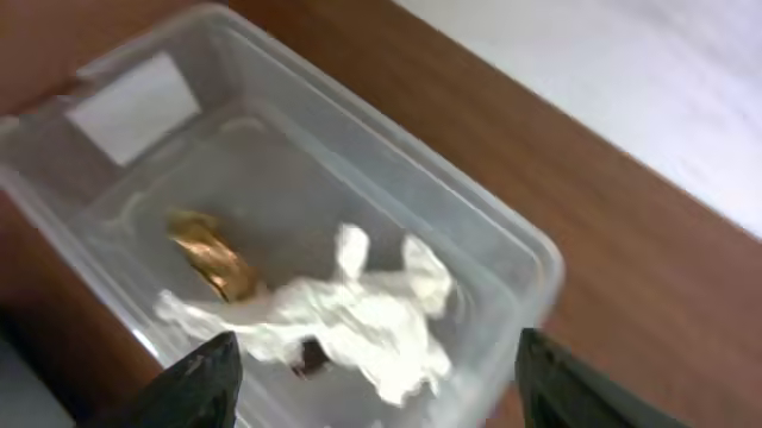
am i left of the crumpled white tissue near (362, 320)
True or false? False.
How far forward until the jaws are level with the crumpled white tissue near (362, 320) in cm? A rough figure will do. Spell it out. Fourteen centimetres.
